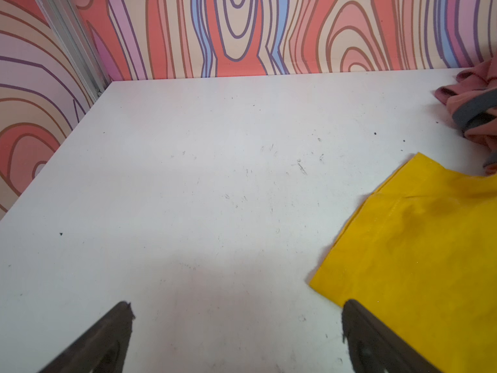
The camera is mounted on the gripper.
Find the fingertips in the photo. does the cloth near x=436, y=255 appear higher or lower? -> Higher
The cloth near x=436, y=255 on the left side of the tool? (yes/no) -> No
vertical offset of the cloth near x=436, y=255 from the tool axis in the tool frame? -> 2.0 centimeters down
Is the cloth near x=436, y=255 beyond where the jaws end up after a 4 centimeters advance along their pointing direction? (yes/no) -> Yes
